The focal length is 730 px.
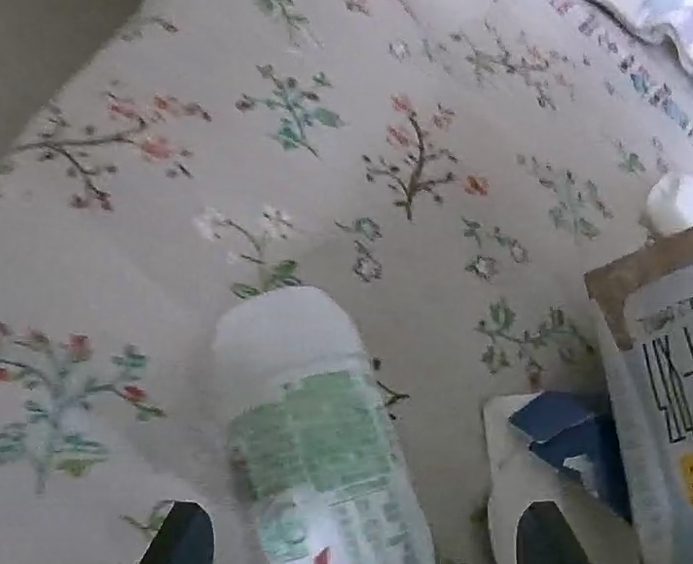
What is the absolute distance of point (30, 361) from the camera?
0.137 meters

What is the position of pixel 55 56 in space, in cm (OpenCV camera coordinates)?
(-31.9, -25.8, 57.8)

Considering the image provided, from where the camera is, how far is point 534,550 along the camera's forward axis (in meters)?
0.085

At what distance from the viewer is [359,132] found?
0.219 meters

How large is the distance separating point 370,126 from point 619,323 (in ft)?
0.379

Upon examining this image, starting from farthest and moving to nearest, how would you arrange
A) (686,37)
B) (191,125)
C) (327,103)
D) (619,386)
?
1. (686,37)
2. (327,103)
3. (191,125)
4. (619,386)

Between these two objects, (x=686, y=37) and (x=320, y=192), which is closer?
(x=320, y=192)

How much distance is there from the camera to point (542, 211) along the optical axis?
0.239m

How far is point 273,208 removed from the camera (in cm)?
18.8

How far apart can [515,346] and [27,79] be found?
0.583 meters

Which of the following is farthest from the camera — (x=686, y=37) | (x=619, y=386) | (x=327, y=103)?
(x=686, y=37)

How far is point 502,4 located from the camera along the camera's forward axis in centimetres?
30.6

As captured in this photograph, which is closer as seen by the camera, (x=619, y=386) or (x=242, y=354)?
(x=242, y=354)

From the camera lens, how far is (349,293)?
0.184 meters

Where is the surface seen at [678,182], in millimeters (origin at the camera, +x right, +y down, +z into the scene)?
(159, -53, 258)

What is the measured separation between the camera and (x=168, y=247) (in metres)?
0.168

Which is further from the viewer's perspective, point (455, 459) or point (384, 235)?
point (384, 235)

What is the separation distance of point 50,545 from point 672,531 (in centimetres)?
16.5

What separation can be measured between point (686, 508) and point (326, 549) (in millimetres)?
103

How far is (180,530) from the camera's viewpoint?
87 mm

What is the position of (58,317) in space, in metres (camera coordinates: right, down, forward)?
(-0.076, 0.007, 0.146)

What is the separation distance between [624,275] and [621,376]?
0.031 m

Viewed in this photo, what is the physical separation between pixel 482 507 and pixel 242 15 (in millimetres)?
204
